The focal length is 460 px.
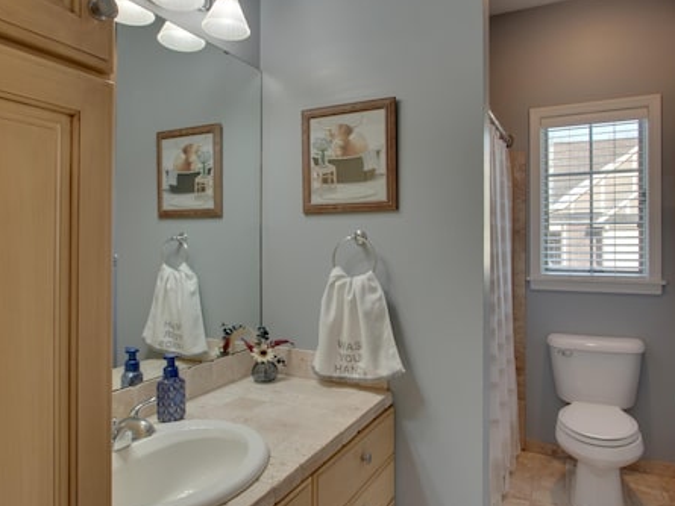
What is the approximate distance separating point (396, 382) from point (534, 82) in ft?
7.10

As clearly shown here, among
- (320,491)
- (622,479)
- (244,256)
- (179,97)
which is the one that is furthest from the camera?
(622,479)

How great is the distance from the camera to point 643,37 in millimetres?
2561

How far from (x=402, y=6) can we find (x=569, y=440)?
2098 millimetres

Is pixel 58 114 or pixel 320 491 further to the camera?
pixel 320 491

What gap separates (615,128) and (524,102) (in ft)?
1.78

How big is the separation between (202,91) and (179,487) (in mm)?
1265

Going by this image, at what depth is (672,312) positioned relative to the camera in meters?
2.58

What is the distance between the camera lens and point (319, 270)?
5.94 feet

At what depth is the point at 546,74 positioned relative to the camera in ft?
9.15

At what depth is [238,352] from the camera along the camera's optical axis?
72.5 inches

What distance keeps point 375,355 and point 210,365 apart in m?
0.60

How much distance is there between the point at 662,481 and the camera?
8.52 feet

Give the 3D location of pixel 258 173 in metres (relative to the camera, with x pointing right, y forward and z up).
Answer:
(-0.32, 1.89, 0.33)

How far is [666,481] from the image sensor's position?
8.52ft

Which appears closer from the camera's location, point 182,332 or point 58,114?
point 58,114

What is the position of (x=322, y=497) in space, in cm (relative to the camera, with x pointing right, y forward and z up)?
(-4, 125, -64)

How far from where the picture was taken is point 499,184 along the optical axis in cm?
224

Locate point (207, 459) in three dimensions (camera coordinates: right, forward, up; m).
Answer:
(-0.36, 1.31, -0.57)

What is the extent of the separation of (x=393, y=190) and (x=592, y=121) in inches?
70.2

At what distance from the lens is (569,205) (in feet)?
9.20

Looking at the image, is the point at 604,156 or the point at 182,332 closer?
the point at 182,332

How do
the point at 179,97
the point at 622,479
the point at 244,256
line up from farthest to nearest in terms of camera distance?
the point at 622,479, the point at 244,256, the point at 179,97
